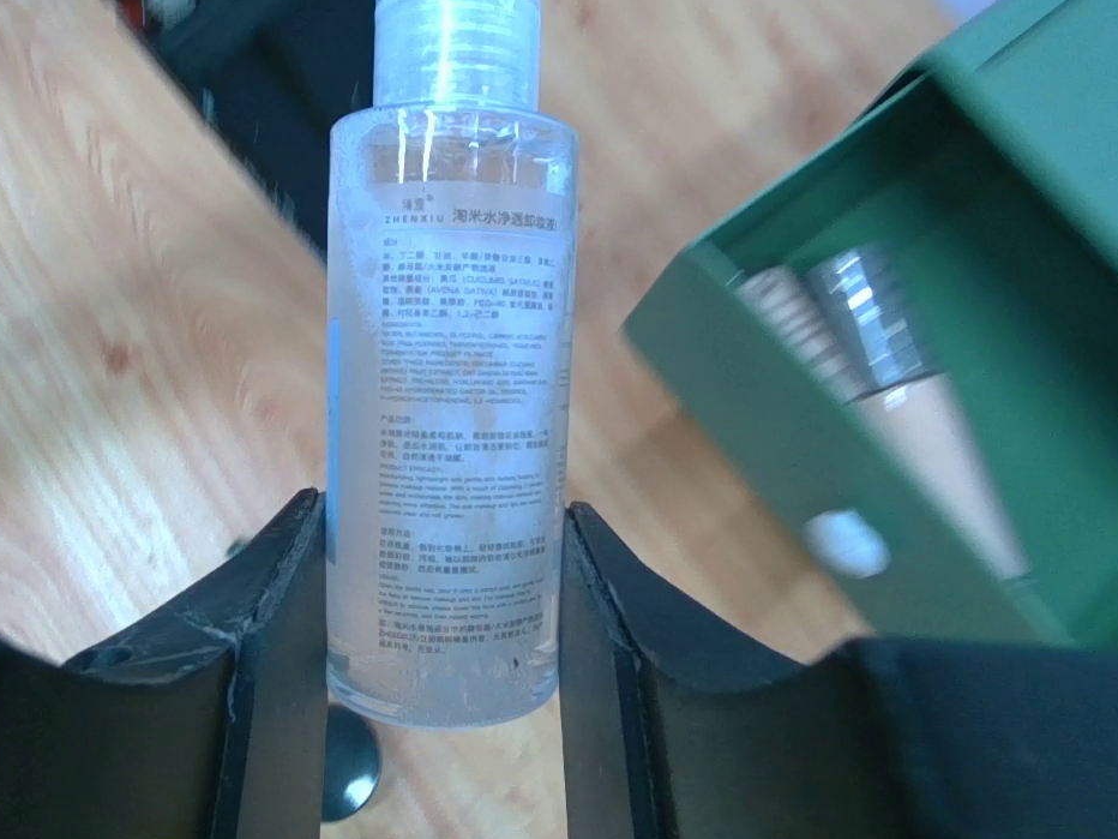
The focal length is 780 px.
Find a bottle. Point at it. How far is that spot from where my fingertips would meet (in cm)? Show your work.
Where the fingertips would meet: pixel (450, 516), depth: about 14.9 cm
Bottle: pixel (450, 358), depth: about 11.5 cm
Ahead = object depth - fingertip depth = 11.5 - 14.9 = -3.4 cm
Right of the fingertips: about 0.0 cm
Down from the fingertips: about -2.7 cm
Distance = sqrt(ahead^2 + right^2 + down^2) = sqrt((-3.4)^2 + 0.0^2 + (-2.7)^2) = 4.3 cm
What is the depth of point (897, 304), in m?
0.243
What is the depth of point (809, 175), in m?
0.234
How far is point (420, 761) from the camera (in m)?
0.352
